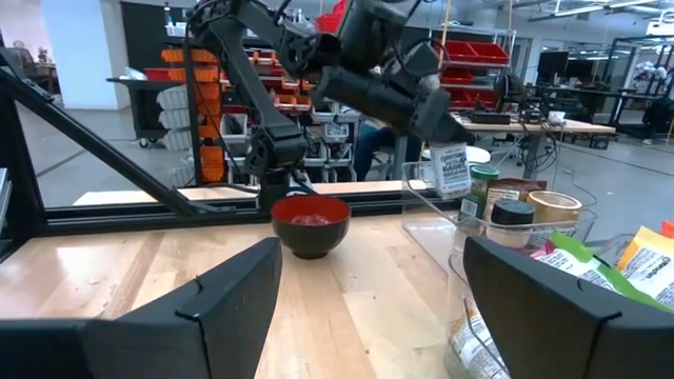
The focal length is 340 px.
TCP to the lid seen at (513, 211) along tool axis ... 25.5 centimeters.
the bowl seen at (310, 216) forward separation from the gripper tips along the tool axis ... 38.4 centimeters.
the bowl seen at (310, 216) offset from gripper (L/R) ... 5.6 centimeters left.
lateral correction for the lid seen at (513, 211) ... 18.6 centimeters right.
